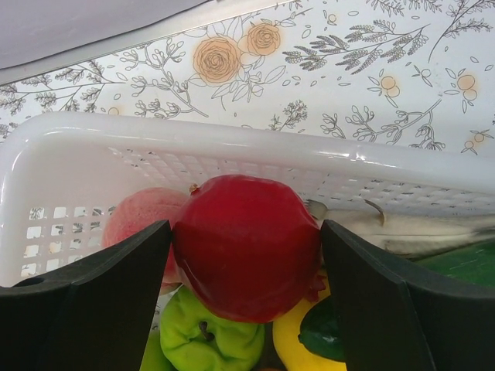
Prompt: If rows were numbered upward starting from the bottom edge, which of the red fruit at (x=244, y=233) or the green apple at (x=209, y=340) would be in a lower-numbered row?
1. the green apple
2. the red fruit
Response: 1

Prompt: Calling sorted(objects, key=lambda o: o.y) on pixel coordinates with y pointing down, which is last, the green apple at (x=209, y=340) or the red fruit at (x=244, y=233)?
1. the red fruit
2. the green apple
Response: 2

